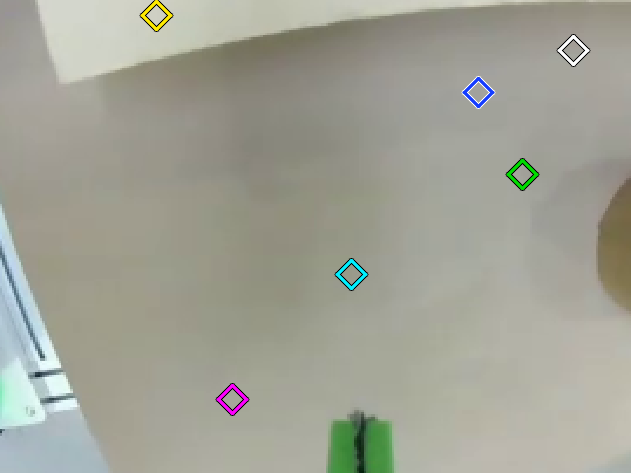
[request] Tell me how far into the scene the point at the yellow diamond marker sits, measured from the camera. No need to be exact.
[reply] About 199 millimeters.
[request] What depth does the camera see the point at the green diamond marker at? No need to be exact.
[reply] About 327 millimeters.
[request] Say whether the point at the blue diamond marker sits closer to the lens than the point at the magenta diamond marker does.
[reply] Yes.
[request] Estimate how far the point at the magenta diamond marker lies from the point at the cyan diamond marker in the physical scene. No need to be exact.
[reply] About 114 millimeters.
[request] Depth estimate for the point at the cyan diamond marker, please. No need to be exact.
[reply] About 338 millimeters.
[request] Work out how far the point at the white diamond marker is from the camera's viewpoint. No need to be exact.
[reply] About 305 millimeters.
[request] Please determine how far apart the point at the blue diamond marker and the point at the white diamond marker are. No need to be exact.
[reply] About 67 millimeters.
